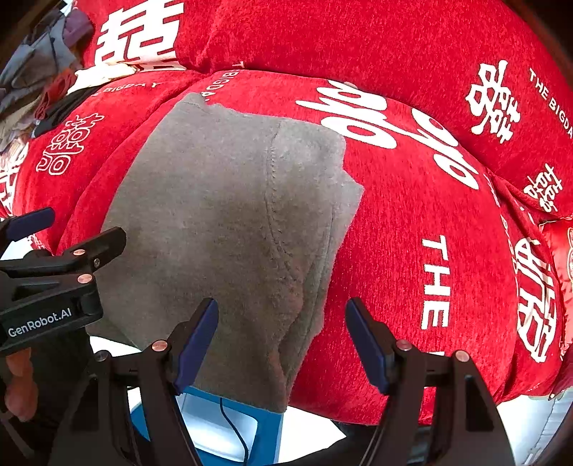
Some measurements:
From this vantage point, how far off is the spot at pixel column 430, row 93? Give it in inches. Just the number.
11.2
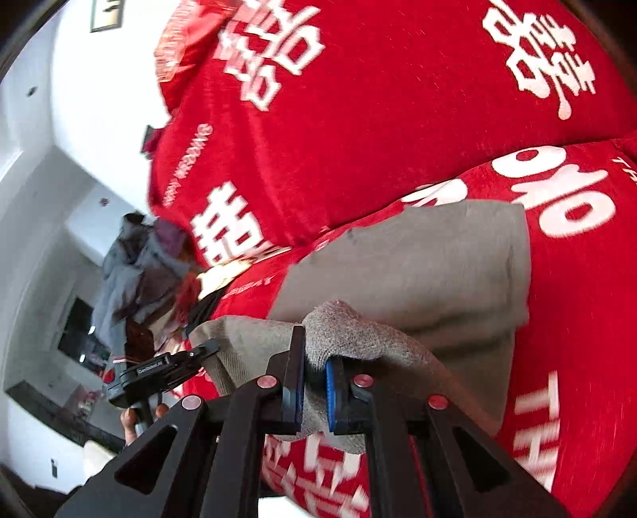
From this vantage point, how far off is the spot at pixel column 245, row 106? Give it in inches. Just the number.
16.6
